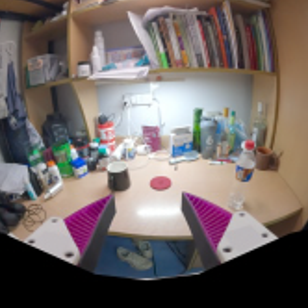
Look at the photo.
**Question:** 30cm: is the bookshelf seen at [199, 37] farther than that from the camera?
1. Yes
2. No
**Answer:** 1.

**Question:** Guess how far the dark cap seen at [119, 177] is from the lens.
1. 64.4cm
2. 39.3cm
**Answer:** 1.

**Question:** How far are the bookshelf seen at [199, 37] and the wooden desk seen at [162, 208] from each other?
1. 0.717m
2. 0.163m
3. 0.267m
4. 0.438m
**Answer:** 1.

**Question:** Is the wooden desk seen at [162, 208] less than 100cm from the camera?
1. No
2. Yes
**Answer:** 2.

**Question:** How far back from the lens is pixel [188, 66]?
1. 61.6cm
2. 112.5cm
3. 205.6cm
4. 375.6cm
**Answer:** 1.

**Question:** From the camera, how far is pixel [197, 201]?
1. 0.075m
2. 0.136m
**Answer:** 2.

